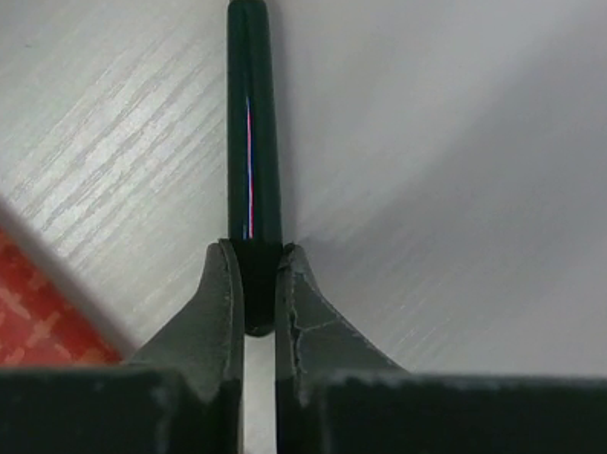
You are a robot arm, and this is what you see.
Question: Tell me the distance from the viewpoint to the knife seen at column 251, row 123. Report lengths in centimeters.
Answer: 13.9

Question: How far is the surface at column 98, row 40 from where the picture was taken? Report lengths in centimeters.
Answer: 14.7

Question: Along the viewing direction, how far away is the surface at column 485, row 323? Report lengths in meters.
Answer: 0.154

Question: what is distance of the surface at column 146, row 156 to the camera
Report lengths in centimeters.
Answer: 15.2

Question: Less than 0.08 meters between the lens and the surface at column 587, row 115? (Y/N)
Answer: N.

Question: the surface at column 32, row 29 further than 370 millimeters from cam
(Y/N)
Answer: N.

